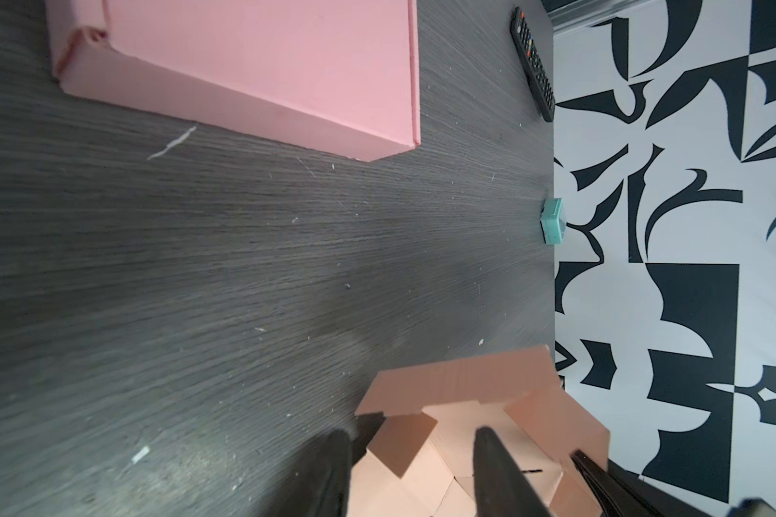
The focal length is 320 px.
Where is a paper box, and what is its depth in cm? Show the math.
Location: (293, 66)
Edges: (55, 74), (418, 74)
Span in the image = 418 - 55 = 363 px
True span ≈ 15.8 cm
Depth = focal length * true span / span in the image = 320 * 15.8 / 363 = 13.9 cm
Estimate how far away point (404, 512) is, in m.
0.260
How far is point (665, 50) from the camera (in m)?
0.595
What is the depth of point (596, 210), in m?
0.684
